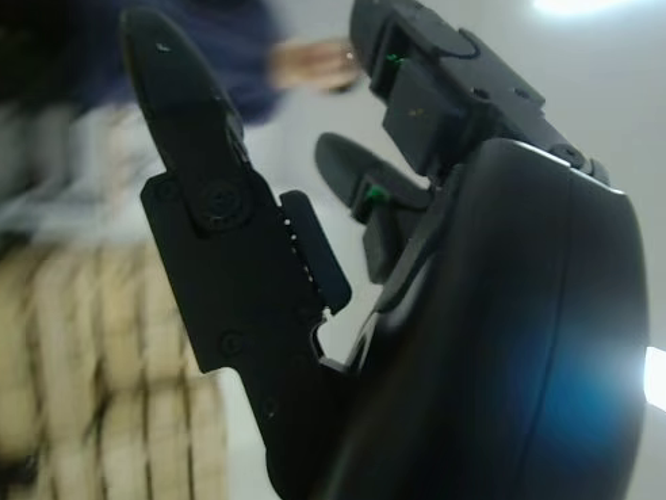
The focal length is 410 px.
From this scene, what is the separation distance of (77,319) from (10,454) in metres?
0.934

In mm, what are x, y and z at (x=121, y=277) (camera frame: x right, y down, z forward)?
(-1574, 199, 3164)

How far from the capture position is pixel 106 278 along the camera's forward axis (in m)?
3.123

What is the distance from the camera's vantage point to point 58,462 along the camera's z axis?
281.0 cm

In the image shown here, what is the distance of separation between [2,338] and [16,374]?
251 millimetres

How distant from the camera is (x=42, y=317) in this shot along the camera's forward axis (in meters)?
2.585

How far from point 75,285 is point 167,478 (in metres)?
1.621

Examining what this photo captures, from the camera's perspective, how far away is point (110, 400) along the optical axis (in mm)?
3241

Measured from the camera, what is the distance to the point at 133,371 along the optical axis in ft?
11.024

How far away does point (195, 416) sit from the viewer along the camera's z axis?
10.422ft

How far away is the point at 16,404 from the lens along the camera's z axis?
2628mm

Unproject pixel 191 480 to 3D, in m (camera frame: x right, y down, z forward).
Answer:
(-1.072, 1.752, 3.253)

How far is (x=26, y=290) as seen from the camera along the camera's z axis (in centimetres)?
251.7

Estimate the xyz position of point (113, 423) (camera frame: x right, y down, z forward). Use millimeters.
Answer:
(-1549, 1222, 3034)

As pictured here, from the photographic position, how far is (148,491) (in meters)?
3.132
